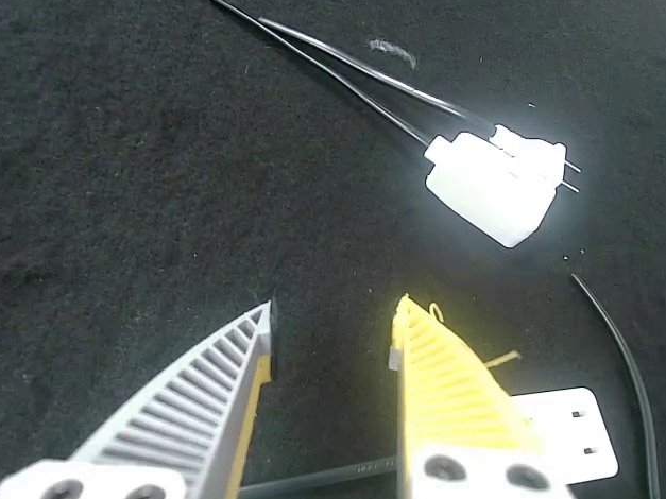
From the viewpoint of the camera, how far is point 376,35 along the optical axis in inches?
9.80

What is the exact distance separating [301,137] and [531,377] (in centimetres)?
13.6

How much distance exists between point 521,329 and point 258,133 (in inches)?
5.34

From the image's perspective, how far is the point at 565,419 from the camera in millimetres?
162

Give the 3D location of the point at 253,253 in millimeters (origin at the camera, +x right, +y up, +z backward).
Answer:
(-30, -1, -184)

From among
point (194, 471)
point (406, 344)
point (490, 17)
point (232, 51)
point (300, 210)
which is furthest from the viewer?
point (490, 17)

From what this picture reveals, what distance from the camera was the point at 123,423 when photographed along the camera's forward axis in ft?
0.288

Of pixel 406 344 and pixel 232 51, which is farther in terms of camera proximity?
pixel 232 51

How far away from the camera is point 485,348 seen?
19.0 cm

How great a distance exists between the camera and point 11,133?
0.591 ft

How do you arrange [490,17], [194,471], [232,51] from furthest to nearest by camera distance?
[490,17] → [232,51] → [194,471]

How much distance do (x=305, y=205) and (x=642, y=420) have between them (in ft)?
0.520

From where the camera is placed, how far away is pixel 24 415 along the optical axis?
145 mm

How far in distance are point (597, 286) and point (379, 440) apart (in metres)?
0.121

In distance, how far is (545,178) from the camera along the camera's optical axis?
206mm

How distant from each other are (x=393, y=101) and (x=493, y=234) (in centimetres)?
7.9

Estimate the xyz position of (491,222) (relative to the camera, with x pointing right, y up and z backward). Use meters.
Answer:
(0.066, 0.011, -0.204)

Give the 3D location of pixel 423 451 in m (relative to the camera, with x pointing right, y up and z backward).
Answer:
(0.015, -0.034, -0.082)

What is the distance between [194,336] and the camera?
0.166m

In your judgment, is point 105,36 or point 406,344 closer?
point 406,344

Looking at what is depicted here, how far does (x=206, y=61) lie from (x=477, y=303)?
158 millimetres

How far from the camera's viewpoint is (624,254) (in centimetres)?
22.6
